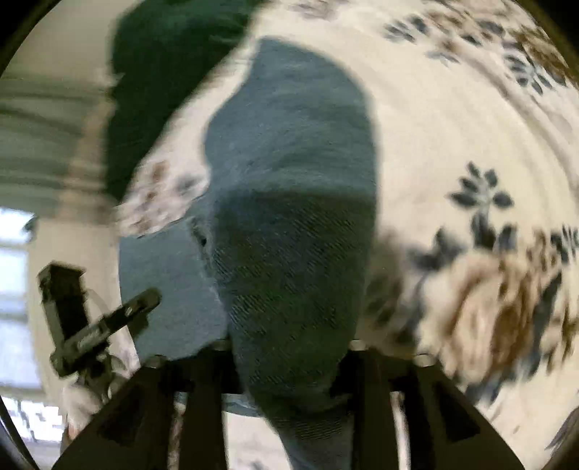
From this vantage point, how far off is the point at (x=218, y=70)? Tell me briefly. The z-distance from the camera to the point at (x=218, y=70) is 37.6 cm.
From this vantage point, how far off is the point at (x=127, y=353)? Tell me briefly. The z-distance from the camera to the point at (x=127, y=353) is 59.1 cm.
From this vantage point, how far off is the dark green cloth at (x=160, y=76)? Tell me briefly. The z-distance from the camera to the dark green cloth at (x=160, y=76) is 37.2 cm.
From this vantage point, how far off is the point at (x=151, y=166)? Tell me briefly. The z-distance from the camera to the point at (x=151, y=166) is 52.4 cm.
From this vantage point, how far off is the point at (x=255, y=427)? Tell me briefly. The z-distance from the camera to the point at (x=255, y=427) is 22.7 cm.
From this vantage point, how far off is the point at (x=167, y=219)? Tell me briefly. The z-distance from the camera to the point at (x=167, y=219) is 40.3 cm.
